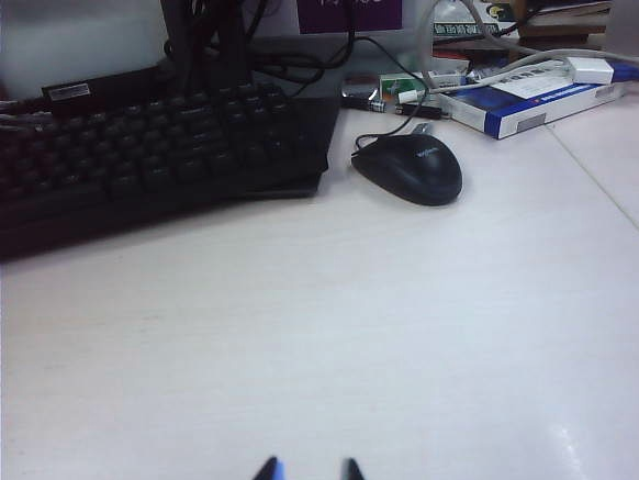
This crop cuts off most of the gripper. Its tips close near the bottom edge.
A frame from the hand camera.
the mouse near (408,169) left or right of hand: Right.
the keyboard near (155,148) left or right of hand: Left.
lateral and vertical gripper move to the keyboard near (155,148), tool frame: Left 15.3 cm, down 3.0 cm.
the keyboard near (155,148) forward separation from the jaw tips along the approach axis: 31.8 cm.
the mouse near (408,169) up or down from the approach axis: Down.
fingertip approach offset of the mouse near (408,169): 31.4 cm.
